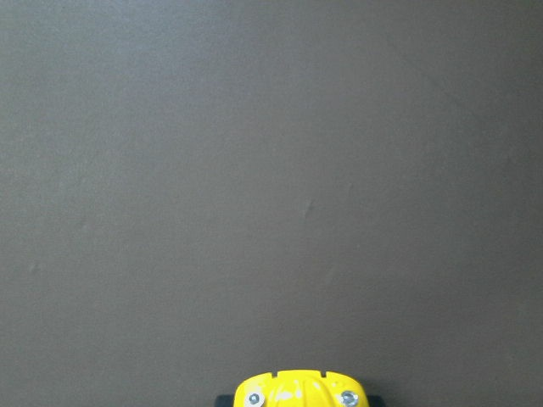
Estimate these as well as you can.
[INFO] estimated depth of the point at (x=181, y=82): 18.7 cm
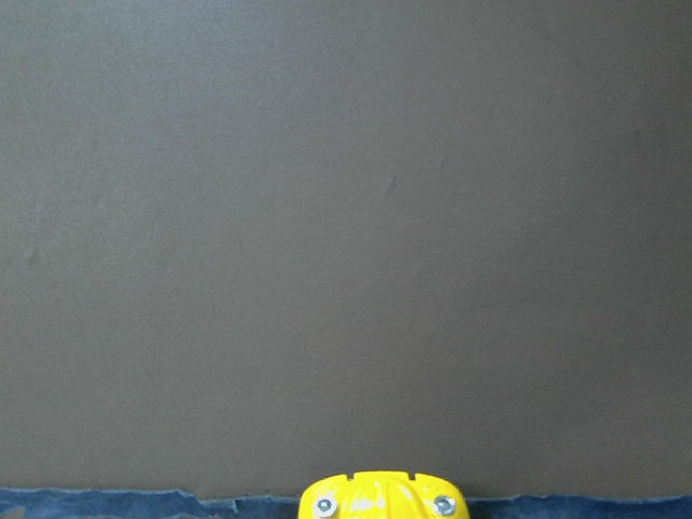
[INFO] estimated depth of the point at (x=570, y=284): 17.1 cm
